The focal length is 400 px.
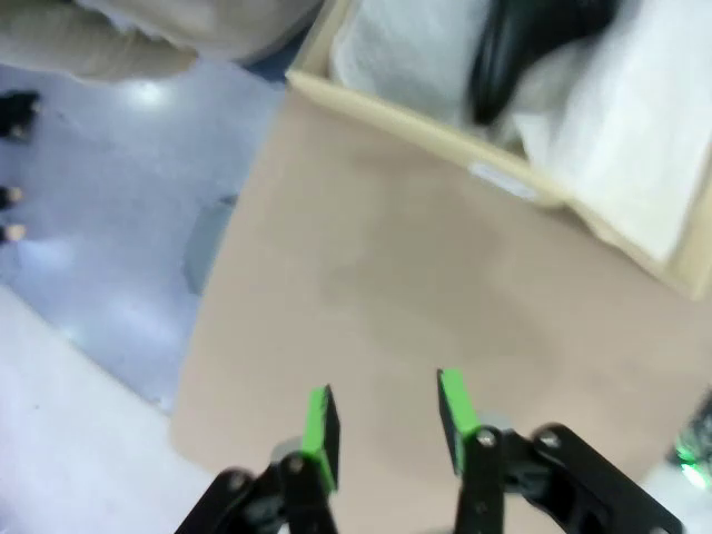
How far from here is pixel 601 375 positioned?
371 millimetres

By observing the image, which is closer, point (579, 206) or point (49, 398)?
point (579, 206)

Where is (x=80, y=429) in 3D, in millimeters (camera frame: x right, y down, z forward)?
(-1564, 876, 1778)

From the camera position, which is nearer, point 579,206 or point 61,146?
point 579,206

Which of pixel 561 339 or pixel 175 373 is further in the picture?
pixel 175 373

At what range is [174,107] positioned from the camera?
4.392 feet

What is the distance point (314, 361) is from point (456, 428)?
0.330 metres

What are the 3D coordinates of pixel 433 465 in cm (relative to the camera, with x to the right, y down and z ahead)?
(8.6, 22.0, 42.6)

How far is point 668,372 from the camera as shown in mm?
354

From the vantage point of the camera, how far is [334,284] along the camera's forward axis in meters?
0.404

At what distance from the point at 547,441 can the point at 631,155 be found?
24.5 centimetres

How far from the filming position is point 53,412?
1810mm

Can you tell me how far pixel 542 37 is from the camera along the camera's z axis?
249 millimetres

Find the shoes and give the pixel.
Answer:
(523,43)

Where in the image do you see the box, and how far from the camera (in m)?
(445,138), 0.245 m

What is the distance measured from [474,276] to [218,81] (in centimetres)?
130.4

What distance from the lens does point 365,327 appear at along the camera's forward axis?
40.7cm

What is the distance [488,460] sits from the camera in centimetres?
8.9

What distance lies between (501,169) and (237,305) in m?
0.306
